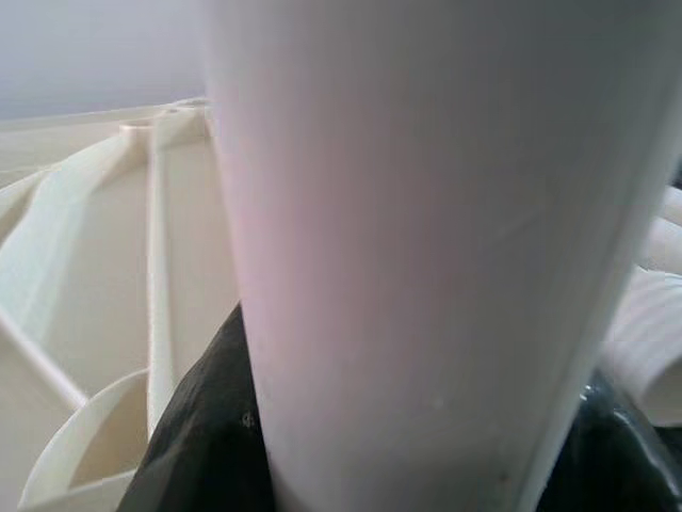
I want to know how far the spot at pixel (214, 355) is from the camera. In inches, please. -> The distance between the lens and the spot at pixel (214, 355) is 2.6 inches.
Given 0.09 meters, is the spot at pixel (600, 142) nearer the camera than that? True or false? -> true
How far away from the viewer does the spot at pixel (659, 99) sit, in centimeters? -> The estimated depth of the spot at pixel (659, 99) from the camera is 6.2 centimeters.
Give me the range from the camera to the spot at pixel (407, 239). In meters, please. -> In camera coordinates, the spot at pixel (407, 239) has a depth of 0.050 meters.
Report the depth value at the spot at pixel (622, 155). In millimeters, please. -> The spot at pixel (622, 155) is at a depth of 80 millimeters.
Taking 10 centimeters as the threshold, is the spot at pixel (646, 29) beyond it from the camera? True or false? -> false
